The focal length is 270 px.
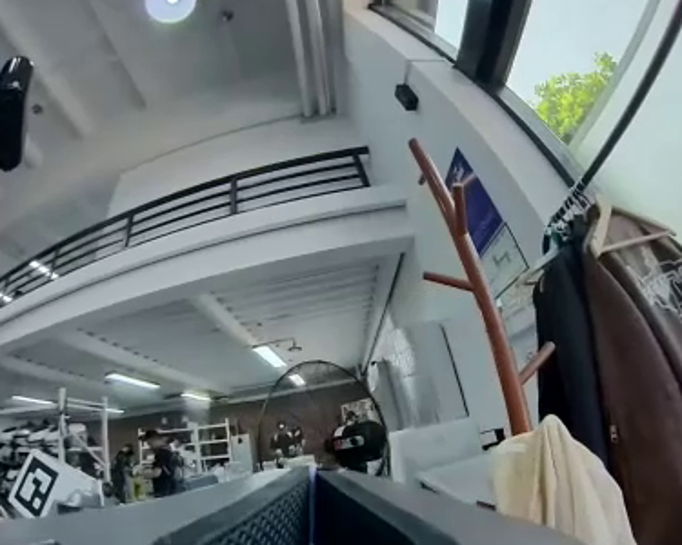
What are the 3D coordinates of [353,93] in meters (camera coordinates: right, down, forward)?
(0.162, -1.974, 2.888)

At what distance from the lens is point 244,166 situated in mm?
3097

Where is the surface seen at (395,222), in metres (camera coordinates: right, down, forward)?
(0.425, -0.395, 2.178)

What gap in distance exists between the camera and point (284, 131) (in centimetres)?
341.2

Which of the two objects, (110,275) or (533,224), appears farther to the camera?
(110,275)

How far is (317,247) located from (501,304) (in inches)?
52.87

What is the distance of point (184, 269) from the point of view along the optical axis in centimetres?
206.4

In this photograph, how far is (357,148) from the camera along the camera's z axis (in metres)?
2.932

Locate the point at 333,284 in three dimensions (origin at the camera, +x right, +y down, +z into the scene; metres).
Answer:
(-0.082, 0.133, 3.145)

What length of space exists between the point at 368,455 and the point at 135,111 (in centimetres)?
504.1

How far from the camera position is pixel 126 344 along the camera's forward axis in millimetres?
3195

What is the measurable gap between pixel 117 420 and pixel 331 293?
4937 millimetres

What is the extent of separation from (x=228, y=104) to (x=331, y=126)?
4.922 feet

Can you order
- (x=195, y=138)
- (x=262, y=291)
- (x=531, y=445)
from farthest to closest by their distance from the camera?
(x=195, y=138) → (x=262, y=291) → (x=531, y=445)

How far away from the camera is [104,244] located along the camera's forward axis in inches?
103.63

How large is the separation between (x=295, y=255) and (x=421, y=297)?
103.5cm

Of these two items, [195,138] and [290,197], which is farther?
[195,138]

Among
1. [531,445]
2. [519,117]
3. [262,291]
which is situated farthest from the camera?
[262,291]

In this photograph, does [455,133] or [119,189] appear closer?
[455,133]

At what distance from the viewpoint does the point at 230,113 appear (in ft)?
11.500

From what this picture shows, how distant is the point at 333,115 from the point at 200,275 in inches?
108.61

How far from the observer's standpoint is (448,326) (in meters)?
1.729

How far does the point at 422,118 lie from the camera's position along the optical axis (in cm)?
153.3
